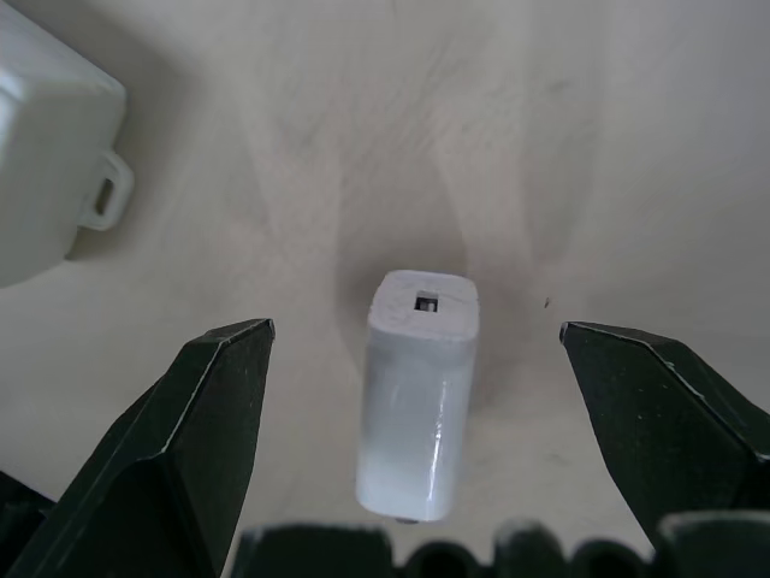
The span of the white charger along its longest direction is 5.2 centimetres.
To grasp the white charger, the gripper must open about 2.0 centimetres.
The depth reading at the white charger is 9.0 centimetres.
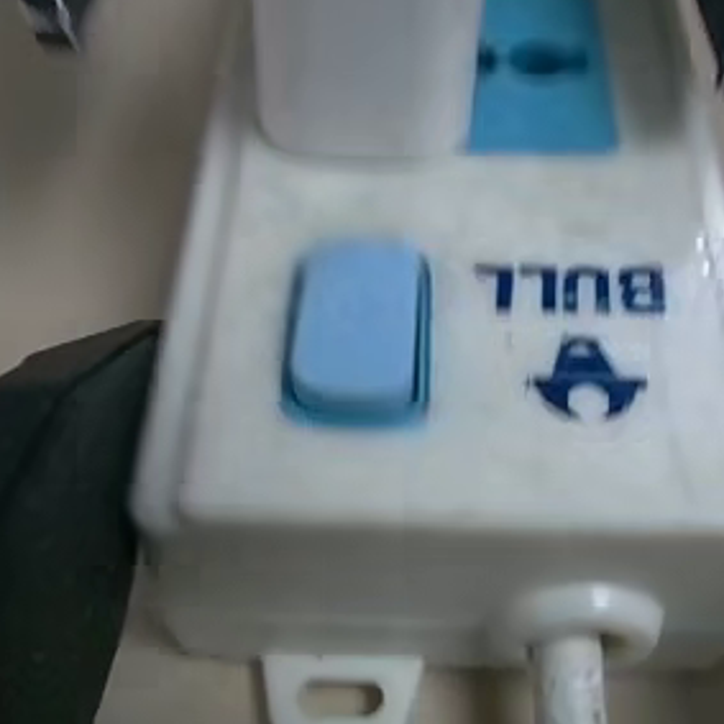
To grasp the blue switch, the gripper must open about 1.2 centimetres.
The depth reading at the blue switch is 8.9 centimetres.
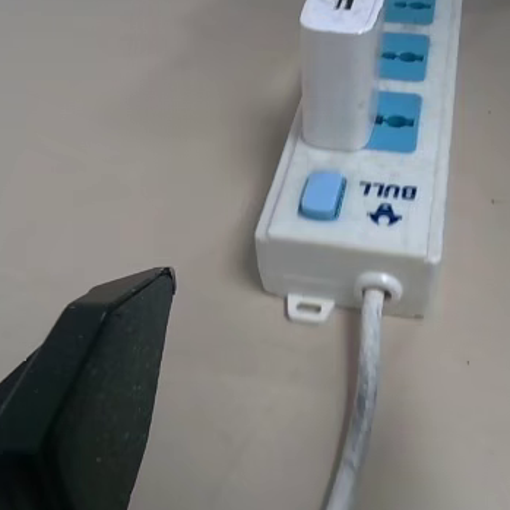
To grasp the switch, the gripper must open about 1.3 centimetres.
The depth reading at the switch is 17.5 centimetres.
